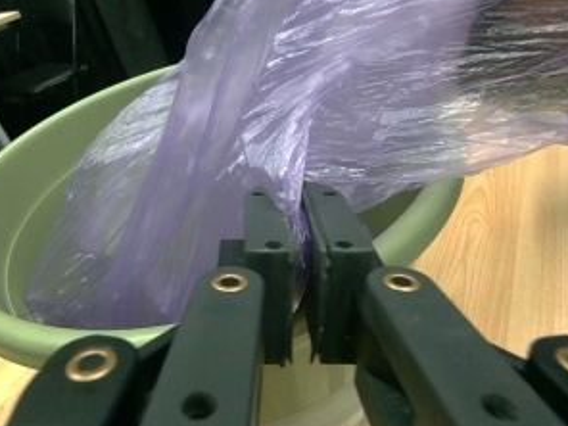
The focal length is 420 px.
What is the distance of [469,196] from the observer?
424 millimetres

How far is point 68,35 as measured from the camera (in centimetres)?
186.7

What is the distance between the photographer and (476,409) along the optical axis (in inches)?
1.93

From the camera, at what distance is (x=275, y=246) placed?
8.4cm

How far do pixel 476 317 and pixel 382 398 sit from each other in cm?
28.4

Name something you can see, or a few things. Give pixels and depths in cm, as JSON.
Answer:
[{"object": "bag", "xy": [273, 127], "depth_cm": 11.8}]

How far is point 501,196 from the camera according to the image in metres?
0.417

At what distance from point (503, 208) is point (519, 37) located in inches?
12.18

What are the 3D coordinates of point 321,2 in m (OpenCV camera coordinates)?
(0.012, -0.068, 0.135)

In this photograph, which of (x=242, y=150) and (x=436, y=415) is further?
(x=242, y=150)

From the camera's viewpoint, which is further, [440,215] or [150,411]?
[440,215]

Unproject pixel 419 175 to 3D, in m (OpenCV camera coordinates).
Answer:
(0.035, -0.010, 0.112)

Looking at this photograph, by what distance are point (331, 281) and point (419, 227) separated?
35mm

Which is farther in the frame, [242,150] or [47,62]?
[47,62]

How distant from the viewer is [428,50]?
0.129 metres

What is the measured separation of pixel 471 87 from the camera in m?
0.126

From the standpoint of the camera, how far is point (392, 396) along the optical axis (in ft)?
0.225

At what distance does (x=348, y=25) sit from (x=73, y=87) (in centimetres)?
200.7
